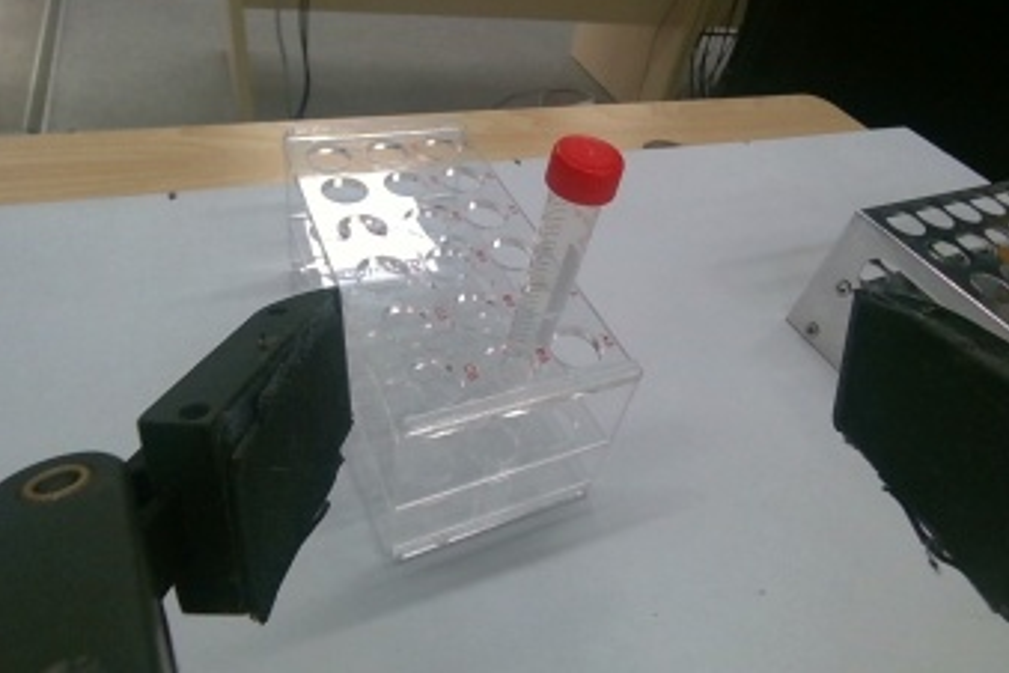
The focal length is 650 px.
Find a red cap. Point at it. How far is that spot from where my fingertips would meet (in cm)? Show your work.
Where the fingertips would meet: at (584, 352), depth ≈ 11.2 cm
Red cap: at (584, 162), depth ≈ 17.7 cm
Ahead = object depth - fingertip depth = 17.7 - 11.2 = 6.5 cm
Right of the fingertips ≈ 0.6 cm
Down from the fingertips ≈ -4.8 cm
Total distance = √(ahead² + right² + down²) = √(6.5² + 0.6² + (-4.8)²) = 8.1 cm
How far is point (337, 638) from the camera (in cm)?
19.6
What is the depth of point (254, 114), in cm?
158.7
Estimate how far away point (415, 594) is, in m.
0.210
